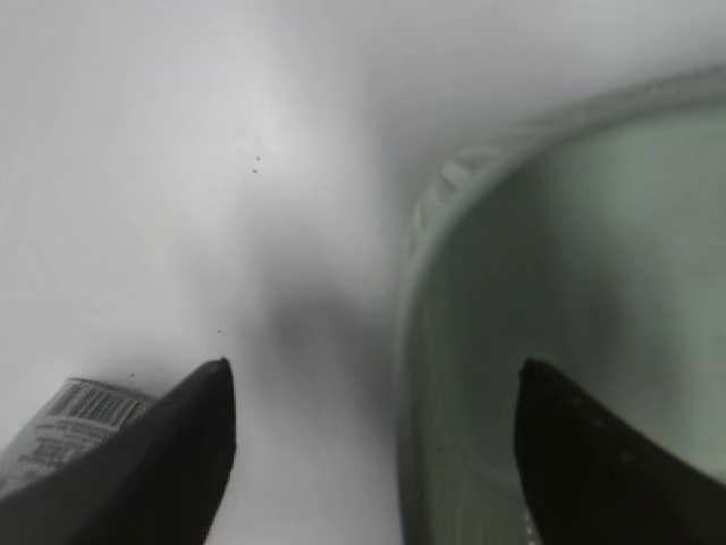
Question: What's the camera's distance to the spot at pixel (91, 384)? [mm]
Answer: 181 mm.

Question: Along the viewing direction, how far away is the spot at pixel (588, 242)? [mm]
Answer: 172 mm.

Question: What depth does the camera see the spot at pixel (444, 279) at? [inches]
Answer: 6.8 in.

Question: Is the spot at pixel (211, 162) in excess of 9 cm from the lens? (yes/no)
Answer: Yes.

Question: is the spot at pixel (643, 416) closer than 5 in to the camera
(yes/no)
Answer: No.

